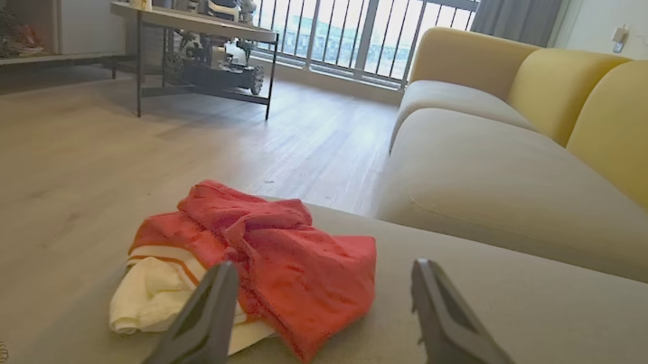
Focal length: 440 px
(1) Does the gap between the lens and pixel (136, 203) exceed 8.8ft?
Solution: no
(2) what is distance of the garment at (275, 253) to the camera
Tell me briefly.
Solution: 1.0ft from the camera.
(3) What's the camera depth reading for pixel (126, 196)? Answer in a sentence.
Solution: It's 4.4ft away.
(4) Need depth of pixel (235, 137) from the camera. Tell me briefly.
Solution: 6.9ft from the camera.
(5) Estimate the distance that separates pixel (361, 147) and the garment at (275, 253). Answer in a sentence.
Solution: I'd say 6.9ft.
